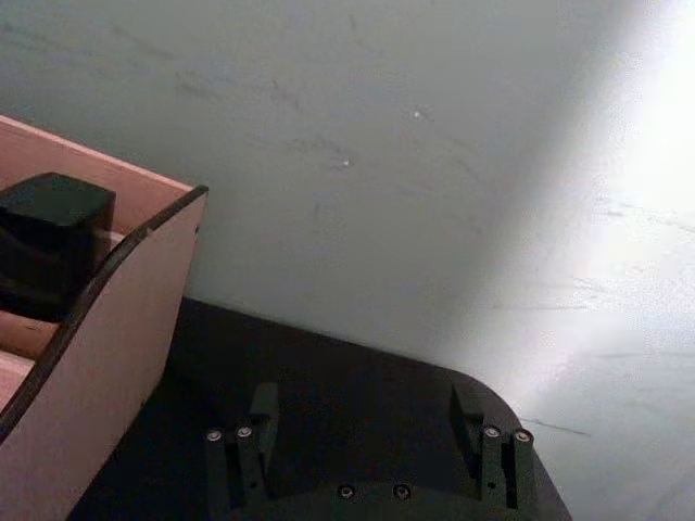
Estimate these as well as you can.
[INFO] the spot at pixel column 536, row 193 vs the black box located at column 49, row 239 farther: the spot at pixel column 536, row 193
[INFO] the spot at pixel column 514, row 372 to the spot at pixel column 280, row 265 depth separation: 2.7 inches
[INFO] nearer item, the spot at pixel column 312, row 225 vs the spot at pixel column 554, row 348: the spot at pixel column 312, row 225
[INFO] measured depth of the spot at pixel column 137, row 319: 7.5 inches
